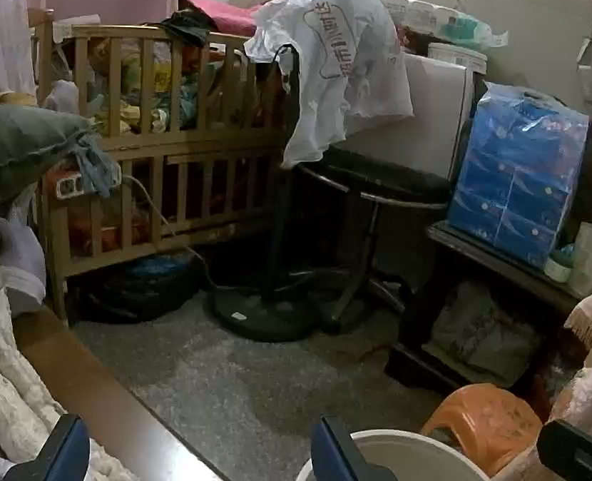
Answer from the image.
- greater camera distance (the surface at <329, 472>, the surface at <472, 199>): the surface at <472, 199>
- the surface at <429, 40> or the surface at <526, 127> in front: the surface at <526, 127>
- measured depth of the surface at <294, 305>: 1346 mm
